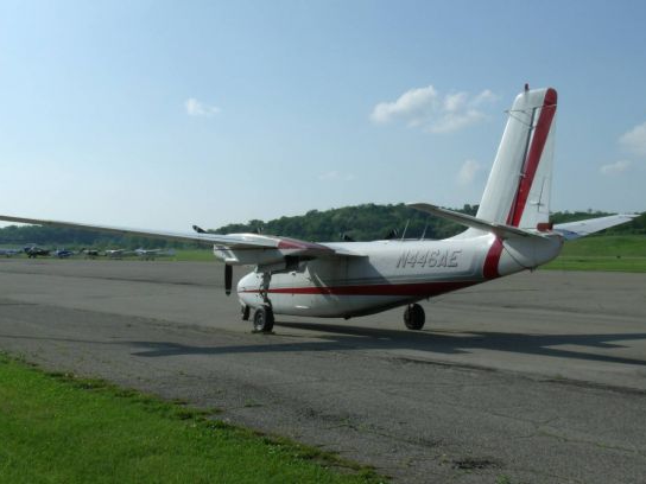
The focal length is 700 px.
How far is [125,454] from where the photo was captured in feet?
23.3

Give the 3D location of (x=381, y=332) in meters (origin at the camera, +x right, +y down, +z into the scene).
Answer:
(1.71, 2.64, 20.30)

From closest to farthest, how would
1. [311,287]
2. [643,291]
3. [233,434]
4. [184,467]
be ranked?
[184,467], [233,434], [311,287], [643,291]

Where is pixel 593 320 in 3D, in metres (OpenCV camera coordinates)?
(8.83, 2.58, 22.89)

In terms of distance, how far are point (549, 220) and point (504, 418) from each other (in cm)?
852

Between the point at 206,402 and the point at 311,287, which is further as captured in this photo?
the point at 311,287

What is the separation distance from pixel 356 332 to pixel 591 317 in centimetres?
897

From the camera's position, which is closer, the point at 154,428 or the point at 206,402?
the point at 154,428

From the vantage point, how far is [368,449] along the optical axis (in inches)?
297

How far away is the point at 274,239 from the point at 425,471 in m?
14.3

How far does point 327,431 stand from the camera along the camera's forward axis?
827 centimetres

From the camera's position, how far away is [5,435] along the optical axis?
7750mm

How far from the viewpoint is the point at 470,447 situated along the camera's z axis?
7.61m

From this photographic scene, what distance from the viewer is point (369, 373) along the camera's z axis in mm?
12573

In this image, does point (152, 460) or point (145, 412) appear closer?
point (152, 460)

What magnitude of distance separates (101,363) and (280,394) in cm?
451

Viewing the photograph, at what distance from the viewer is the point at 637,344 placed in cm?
1704

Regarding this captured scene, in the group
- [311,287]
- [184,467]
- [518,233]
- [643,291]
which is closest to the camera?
[184,467]

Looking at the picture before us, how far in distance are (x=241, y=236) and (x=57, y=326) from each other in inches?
232

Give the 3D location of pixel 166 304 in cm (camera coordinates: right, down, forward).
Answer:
(-659, 263, 2948)

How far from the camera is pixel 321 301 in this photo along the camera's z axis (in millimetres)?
20609

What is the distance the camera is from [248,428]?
8.35 meters

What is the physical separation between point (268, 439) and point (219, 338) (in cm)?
1045
